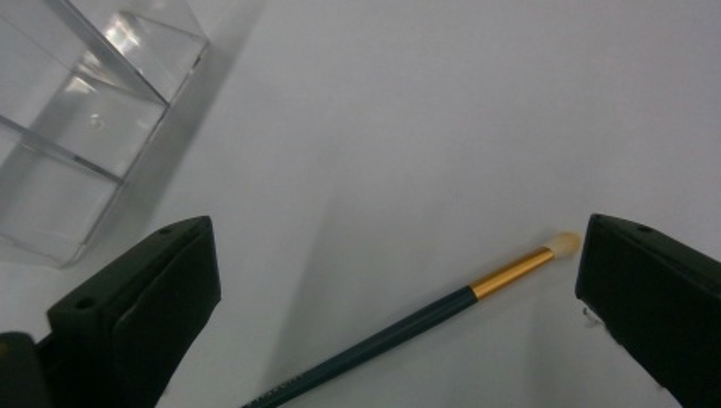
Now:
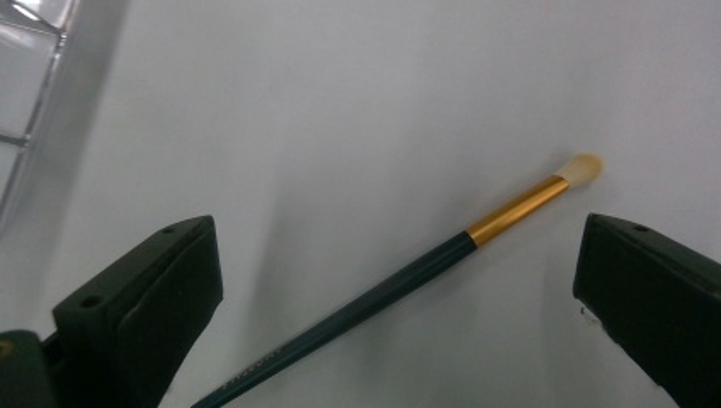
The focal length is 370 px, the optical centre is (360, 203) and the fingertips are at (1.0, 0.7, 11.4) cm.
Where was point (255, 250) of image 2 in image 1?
[288, 291]
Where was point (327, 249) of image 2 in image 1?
[348, 292]
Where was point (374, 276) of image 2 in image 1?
[388, 319]
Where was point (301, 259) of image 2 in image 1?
[326, 300]
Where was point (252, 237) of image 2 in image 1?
[287, 279]
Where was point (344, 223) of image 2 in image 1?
[365, 271]
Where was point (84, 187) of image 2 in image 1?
[159, 222]
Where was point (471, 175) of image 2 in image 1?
[475, 240]
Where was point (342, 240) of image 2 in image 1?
[362, 286]
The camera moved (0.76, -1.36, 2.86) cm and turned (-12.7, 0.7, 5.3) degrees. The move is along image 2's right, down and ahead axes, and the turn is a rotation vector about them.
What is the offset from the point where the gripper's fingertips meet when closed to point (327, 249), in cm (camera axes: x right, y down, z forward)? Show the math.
Match in image 1: (348, 292)
Lens distortion: small
Without the rotation = (348, 292) rotated by (12.7, -0.7, -5.3) degrees = (348, 209)
Parallax in y = 209 - 249 = -40 px
Pixels from centre = 209 - 203 = 6 px
Depth = (focal length × move down - pixels from centre × move ahead) / parallax = (370 × (-1.36) - 6 × 2.86) / (-40) = (-503.2 - 17.16) / (-40) = -520.36 / (-40) = 13.0 cm
Right of the camera = (x - centre x) × depth / focal length = (327 - 360) × 13.0 / 370 = -1.2 cm
Down from the camera = (y - centre y) × depth / focal length = (249 - 203) × 13.0 / 370 = 1.6 cm
Offset = (right, down, depth) - fingertips = (-1.2, 1.6, 13.0) - (1.0, 0.7, 11.4) = (-2.2, 0.9, 1.6) cm
Between the fingers? maybe
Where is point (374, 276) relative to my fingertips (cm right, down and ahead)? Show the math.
Match in image 1: (388, 319)
Lens distortion: small
Without the rotation = (388, 319) rotated by (12.7, -0.7, -5.3) degrees = (389, 231)
Parallax in y = 231 - 276 = -45 px
Pixels from centre = 231 - 203 = 28 px
Depth = (focal length × move down - pixels from centre × move ahead) / parallax = (370 × (-1.36) - 28 × 2.86) / (-45) = (-503.2 - 80.08) / (-45) = -583.28 / (-45) = 13.0 cm
Right of the camera = (x - centre x) × depth / focal length = (374 - 360) × 13.0 / 370 = 0.5 cm
Down from the camera = (y - centre y) × depth / focal length = (276 - 203) × 13.0 / 370 = 2.6 cm
Offset = (right, down, depth) - fingertips = (0.5, 2.6, 13.0) - (1.0, 0.7, 11.4) = (-0.5, 1.9, 1.6) cm
Between the fingers? no
